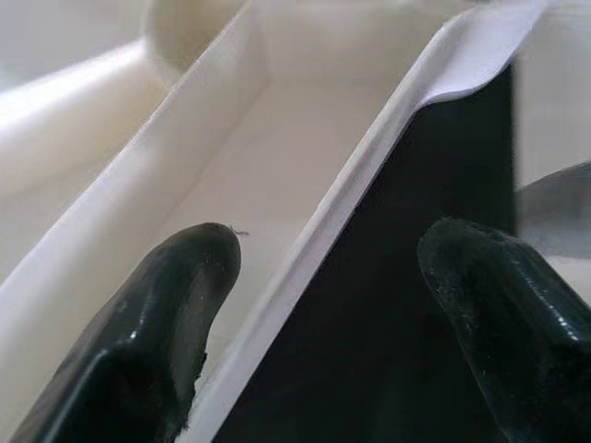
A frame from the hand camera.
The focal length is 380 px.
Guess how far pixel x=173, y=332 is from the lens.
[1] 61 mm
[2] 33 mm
[1] 61 mm
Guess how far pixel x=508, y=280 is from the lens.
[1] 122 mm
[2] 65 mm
[2] 65 mm
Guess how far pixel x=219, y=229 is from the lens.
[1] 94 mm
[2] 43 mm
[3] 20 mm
[1] 94 mm
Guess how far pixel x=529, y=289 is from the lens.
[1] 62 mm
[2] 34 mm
[1] 62 mm
